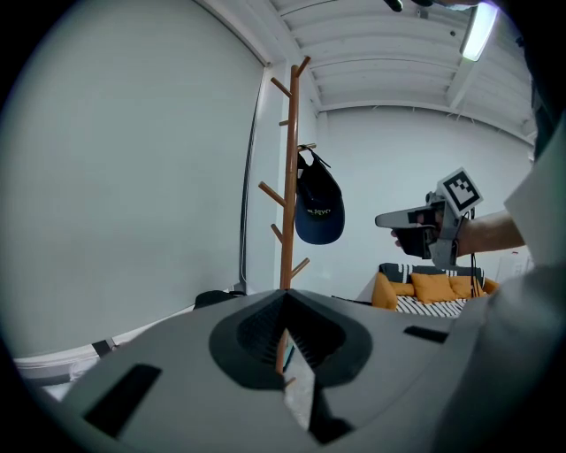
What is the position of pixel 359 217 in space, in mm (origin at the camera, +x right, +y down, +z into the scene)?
(868, -107, 1416)

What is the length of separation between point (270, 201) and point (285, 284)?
0.551m

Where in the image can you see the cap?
(317, 212)

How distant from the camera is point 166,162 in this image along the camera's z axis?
41.2 centimetres

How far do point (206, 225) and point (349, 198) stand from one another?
146.4 cm

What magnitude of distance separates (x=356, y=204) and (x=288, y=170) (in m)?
1.351

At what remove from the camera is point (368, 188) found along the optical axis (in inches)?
53.56

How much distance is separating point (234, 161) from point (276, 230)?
58.7 centimetres

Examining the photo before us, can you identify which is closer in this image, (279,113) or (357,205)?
(279,113)

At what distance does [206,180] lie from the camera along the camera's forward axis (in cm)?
59.9

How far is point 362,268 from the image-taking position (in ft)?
4.619

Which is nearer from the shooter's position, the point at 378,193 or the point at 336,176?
the point at 378,193

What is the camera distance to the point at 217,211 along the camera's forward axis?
2.244 feet

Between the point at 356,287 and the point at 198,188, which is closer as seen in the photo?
the point at 198,188

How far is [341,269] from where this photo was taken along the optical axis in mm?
1510

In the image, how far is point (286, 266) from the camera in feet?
1.222

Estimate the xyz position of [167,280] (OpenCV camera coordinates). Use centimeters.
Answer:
(-51.2, 24.0, 45.2)

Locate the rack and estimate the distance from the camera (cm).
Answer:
[289, 176], 36.2 cm

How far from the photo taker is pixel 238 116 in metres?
0.691
